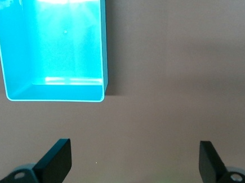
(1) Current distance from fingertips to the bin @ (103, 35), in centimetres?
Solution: 41.4 centimetres
